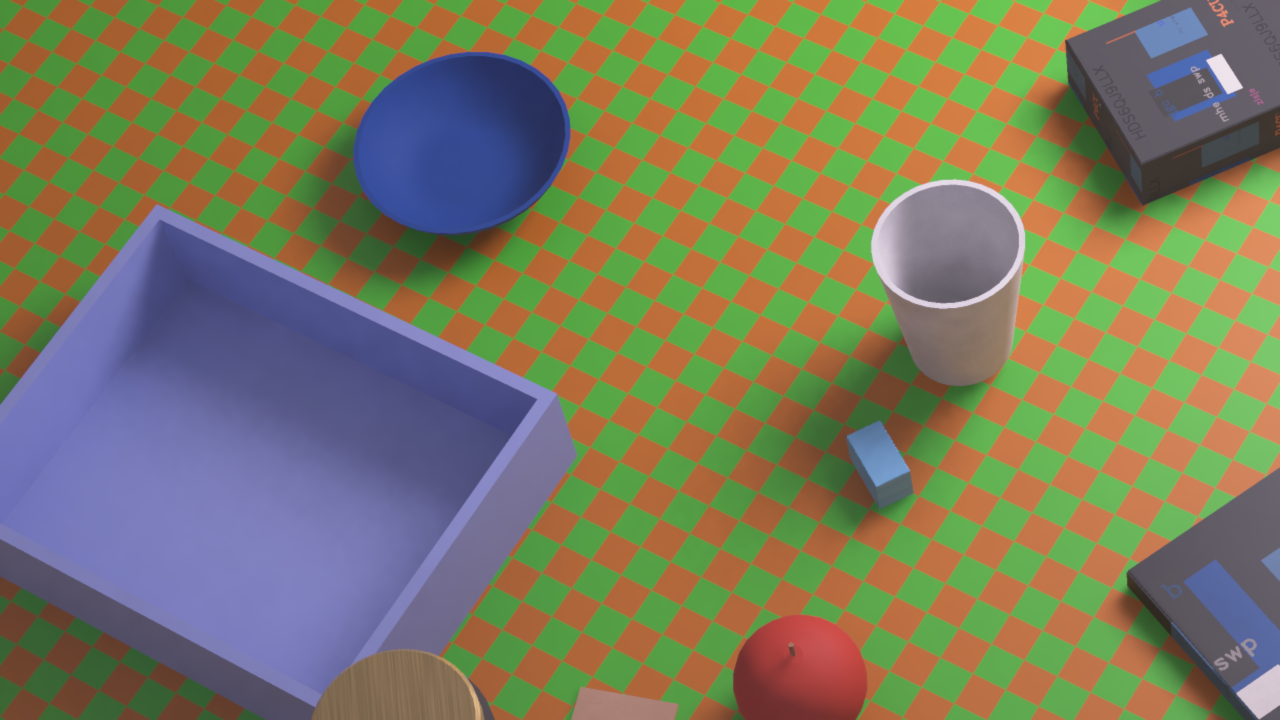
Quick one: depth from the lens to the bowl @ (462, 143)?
I'd estimate 1.91m.

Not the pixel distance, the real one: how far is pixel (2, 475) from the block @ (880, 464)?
~0.47m

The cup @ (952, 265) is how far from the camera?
I'd estimate 1.79m.

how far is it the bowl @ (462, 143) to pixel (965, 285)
I get 0.31m.

